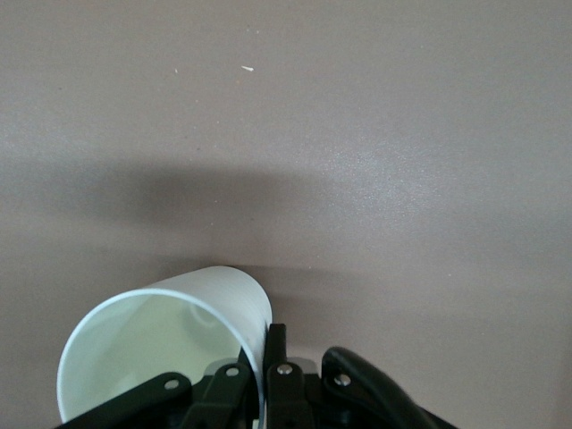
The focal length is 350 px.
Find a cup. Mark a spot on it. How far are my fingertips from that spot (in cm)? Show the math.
Where the fingertips would meet: pixel (265, 341), depth ≈ 16.4 cm
Cup: pixel (181, 323), depth ≈ 19.9 cm
Forward = object depth - fingertip depth = 19.9 - 16.4 = 3.5 cm
Right of the fingertips ≈ -5.0 cm
Down from the fingertips ≈ 0.3 cm
Straight-line distance = √(forward² + right² + down²) = √(3.5² + (-5.0)² + 0.3²) = 6.1 cm
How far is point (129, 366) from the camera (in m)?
0.16
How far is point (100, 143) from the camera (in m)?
0.19
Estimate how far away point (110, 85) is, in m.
0.19
